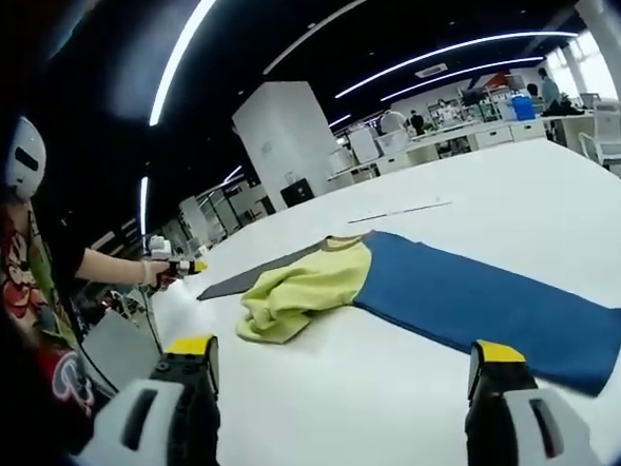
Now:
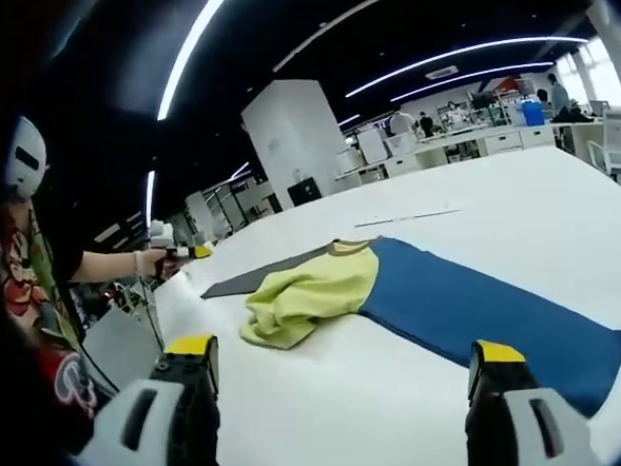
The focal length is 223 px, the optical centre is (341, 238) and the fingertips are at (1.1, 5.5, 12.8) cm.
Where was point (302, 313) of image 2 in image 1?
[297, 306]
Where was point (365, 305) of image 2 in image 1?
[358, 296]
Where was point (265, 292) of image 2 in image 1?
[259, 289]
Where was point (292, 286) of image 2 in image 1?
[286, 281]
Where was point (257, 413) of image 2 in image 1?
[254, 408]
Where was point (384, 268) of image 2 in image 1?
[377, 261]
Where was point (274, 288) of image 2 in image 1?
[269, 284]
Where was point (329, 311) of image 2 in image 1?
[323, 304]
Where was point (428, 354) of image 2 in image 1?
[425, 342]
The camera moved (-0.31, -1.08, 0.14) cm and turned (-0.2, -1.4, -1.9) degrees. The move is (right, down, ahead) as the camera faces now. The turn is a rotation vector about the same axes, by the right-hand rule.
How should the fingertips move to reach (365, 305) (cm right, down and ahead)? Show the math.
Match in image 1: (358, 296)
Lens distortion: small
Corrected for the turn = (358, 296) rotated by (0.2, 1.4, 1.9) degrees = (362, 296)
Parallax in y = 296 - 305 = -9 px, too small to triangulate
Estimated depth ~ 27.1 cm
Right of the camera ~ 3.1 cm
Down from the camera ~ 8.4 cm
Offset = (right, down, depth) - fingertips = (3.1, 8.4, 27.1) - (1.1, 5.5, 12.8) = (2.0, 2.9, 14.3) cm
Is that point where the fingertips would close? no
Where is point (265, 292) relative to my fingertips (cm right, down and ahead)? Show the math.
Match in image 1: (259, 289)
Lens distortion: small
Corrected for the turn = (259, 289) rotated by (0.2, 1.4, 1.9) degrees = (264, 285)
Parallax in y = 285 - 292 = -7 px, too small to triangulate
Estimated depth ~ 33.8 cm
Right of the camera ~ -12.3 cm
Down from the camera ~ 8.7 cm
Offset = (right, down, depth) - fingertips = (-12.3, 8.7, 33.8) - (1.1, 5.5, 12.8) = (-13.4, 3.2, 21.0) cm
Is that point where the fingertips would close? no
